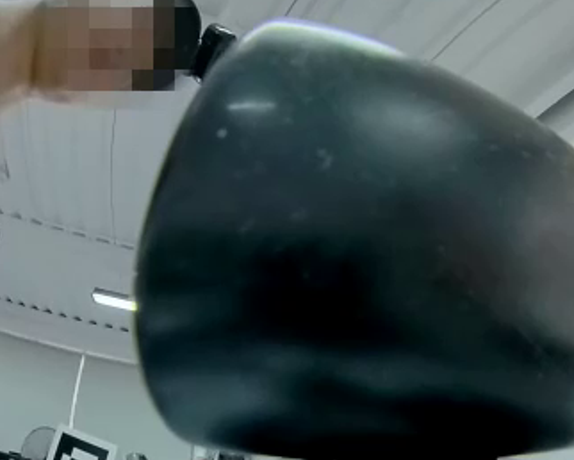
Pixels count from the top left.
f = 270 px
What's the distance to pixel (528, 107) from the camera position?
=> 120.6cm.
how far away is pixel (459, 70) from the camera in this shot
=> 140.0cm.
How long would a straight line from pixel (537, 109) to pixel (175, 348) be?
=> 199.2cm.
